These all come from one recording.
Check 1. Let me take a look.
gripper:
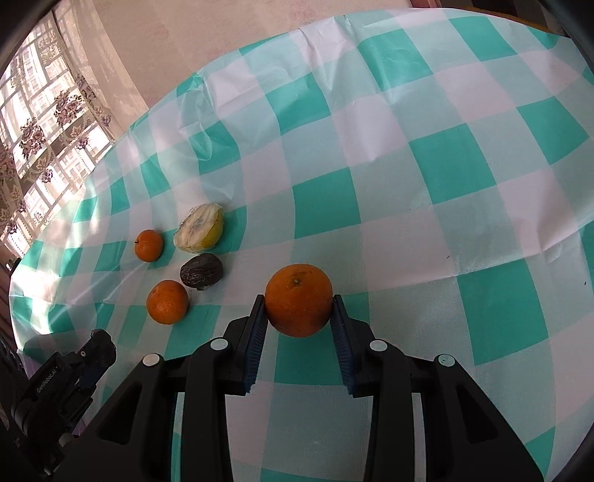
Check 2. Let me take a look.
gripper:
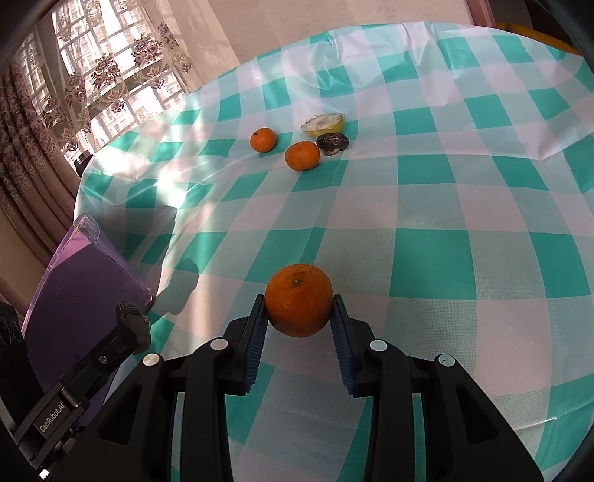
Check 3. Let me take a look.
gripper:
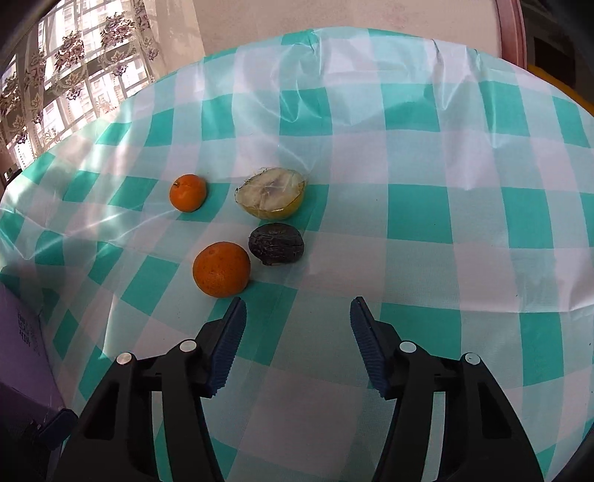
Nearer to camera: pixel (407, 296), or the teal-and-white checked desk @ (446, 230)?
Pixel (407, 296)

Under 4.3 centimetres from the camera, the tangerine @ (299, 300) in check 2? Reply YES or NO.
NO

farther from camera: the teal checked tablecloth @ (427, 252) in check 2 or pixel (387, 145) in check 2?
Pixel (387, 145) in check 2

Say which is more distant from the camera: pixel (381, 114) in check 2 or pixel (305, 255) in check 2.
Pixel (381, 114) in check 2

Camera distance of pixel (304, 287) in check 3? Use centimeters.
16 centimetres

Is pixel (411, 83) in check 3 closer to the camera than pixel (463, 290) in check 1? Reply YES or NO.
NO

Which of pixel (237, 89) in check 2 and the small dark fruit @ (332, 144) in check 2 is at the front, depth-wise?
The small dark fruit @ (332, 144) in check 2

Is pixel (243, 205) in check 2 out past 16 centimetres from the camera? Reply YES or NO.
YES

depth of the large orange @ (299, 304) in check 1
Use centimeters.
10 centimetres

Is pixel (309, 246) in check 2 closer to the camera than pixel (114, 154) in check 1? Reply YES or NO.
YES

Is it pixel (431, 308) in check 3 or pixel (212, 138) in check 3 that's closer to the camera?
Pixel (431, 308) in check 3

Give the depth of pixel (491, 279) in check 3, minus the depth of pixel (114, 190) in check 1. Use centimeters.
-17 centimetres

